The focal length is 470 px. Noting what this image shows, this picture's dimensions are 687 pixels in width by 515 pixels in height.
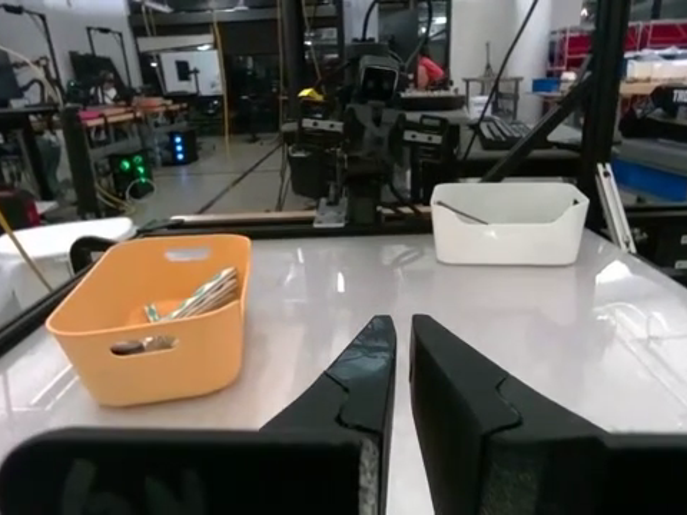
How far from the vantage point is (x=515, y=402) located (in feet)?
0.210

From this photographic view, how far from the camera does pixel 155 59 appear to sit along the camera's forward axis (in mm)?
3756

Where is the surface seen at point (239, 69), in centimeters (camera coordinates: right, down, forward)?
(-80.5, -146.5, 363.3)

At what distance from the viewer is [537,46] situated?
3.589 metres

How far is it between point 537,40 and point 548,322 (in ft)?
12.566

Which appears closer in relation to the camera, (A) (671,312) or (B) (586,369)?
(B) (586,369)

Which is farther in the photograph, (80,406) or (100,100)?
(100,100)

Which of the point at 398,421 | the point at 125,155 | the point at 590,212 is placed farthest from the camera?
the point at 125,155

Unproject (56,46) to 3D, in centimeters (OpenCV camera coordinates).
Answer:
(-208.4, -153.4, 340.4)

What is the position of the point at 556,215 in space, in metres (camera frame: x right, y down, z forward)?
(0.296, -0.059, 0.637)

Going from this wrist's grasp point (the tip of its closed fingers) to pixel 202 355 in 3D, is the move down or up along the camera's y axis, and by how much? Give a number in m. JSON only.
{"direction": "down", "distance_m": 0.056}

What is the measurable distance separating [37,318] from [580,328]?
21.82 inches

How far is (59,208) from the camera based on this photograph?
316.7cm

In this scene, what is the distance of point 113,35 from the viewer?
370.1cm

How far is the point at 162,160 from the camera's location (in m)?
3.896

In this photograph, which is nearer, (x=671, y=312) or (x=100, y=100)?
(x=671, y=312)

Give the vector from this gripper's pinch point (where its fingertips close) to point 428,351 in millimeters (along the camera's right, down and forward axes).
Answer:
(3, -3, -24)

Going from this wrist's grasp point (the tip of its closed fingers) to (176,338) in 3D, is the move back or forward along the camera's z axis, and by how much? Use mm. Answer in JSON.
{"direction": "forward", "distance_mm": 237}

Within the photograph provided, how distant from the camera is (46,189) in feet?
10.600

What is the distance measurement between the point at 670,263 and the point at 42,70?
149.73 inches

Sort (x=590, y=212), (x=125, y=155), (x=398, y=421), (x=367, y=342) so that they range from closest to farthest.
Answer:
1. (x=367, y=342)
2. (x=398, y=421)
3. (x=590, y=212)
4. (x=125, y=155)

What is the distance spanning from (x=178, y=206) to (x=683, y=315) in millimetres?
2815

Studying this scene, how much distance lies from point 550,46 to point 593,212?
350.3 cm

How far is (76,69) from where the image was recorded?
135.37 inches

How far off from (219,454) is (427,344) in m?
0.059

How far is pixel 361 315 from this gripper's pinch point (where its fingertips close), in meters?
0.375

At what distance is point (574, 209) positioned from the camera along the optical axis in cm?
54.6
